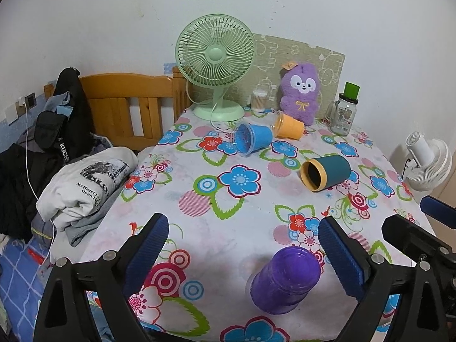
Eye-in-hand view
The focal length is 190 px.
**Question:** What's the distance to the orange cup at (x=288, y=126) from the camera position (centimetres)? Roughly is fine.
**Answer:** Depth: 51 cm.

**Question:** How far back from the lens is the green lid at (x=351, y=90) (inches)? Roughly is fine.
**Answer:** The camera is 21 in from the green lid at (x=351, y=90).

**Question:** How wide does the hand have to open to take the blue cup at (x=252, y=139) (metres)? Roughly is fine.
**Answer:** Close to 0.09 m.

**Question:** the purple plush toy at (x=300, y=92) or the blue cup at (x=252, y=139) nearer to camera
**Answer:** I'd say the blue cup.

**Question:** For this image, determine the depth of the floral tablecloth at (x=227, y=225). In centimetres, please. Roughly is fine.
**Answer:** Roughly 29 cm.

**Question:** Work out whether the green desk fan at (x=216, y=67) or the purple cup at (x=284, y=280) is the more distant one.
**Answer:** The green desk fan is farther.

